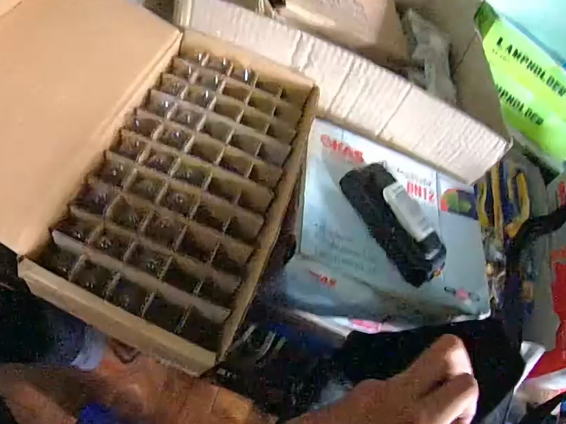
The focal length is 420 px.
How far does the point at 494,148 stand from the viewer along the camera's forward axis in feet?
1.249

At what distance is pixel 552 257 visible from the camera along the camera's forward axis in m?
0.477

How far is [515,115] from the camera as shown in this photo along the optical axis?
54.5 centimetres

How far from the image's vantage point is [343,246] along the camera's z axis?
1.057ft

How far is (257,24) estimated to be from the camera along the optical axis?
0.346 m

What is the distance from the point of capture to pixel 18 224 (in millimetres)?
222
